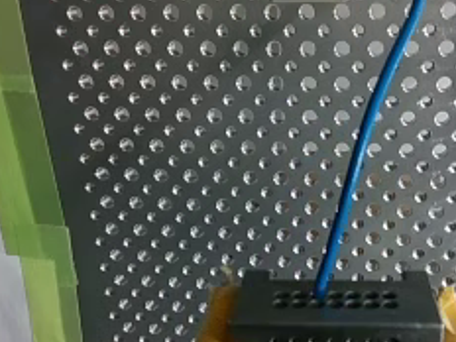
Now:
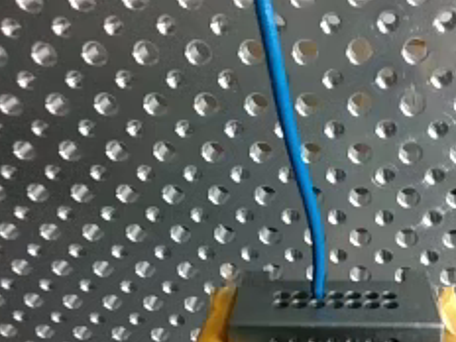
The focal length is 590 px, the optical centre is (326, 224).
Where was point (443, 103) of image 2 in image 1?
[450, 268]
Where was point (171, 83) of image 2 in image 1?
[295, 251]
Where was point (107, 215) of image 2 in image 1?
hidden
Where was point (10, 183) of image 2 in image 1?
[189, 302]
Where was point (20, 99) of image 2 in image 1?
[206, 256]
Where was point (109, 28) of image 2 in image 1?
[265, 222]
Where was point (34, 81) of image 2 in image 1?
[216, 246]
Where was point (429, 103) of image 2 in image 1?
[442, 268]
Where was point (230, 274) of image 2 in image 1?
out of view
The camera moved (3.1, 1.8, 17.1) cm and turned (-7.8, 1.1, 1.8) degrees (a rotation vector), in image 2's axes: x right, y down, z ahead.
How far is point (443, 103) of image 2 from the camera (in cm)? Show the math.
In image 1: (450, 268)
Lens distortion: small
Corrected for the turn = (450, 268) rotated by (7.8, -1.1, -1.8) degrees = (438, 184)
Shift in y = 184 - 103 = 81 px
Pixels from centre = 184 - 224 = -40 px
Depth = (focal length * move down - pixels from centre * move ahead) / shift = (590 * 1.8 - (-40) * 17.1) / 81 = (1062 - (-684)) / 81 = 1746 / 81 = 21.6 cm
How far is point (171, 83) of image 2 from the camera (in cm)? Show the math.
In image 1: (295, 251)
Lens distortion: small
Corrected for the turn = (295, 251) rotated by (7.8, -1.1, -1.8) degrees = (283, 172)
Shift in x = 283 - 171 = 112 px
Pixels from centre = 283 - 326 = -43 px
Depth = (focal length * move right - pixels from centre * move ahead) / shift = (590 * 3.1 - (-43) * 17.1) / 112 = (1829 - (-735.3)) / 112 = 2564.3 / 112 = 22.9 cm
